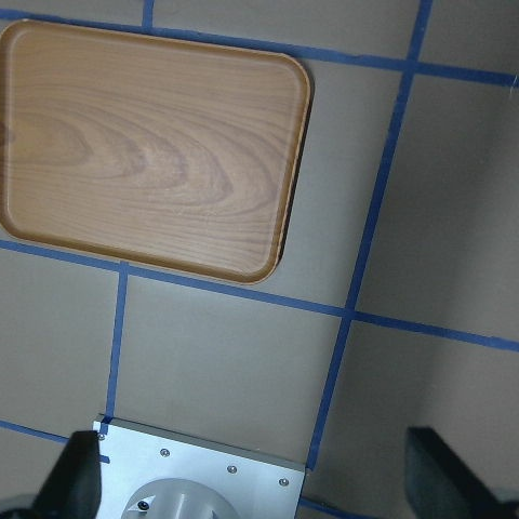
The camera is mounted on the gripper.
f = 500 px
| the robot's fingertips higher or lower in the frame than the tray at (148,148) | lower |
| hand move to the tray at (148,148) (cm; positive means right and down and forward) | [-7.4, -13.3, +35.1] |
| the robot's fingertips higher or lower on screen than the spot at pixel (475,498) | higher |
